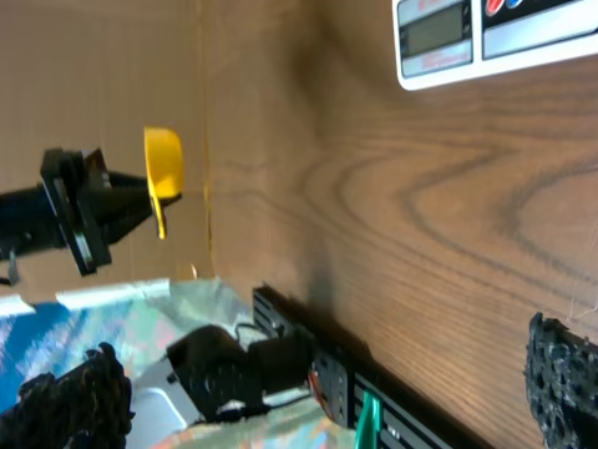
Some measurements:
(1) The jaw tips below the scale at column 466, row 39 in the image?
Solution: Yes.
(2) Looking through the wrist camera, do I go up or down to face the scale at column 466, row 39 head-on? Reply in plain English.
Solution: Should be up.
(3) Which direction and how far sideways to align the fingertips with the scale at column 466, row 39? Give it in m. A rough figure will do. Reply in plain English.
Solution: Close to 0.09 m to the right.
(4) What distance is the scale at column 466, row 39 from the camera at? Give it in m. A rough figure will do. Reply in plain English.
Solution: 0.25 m or so.
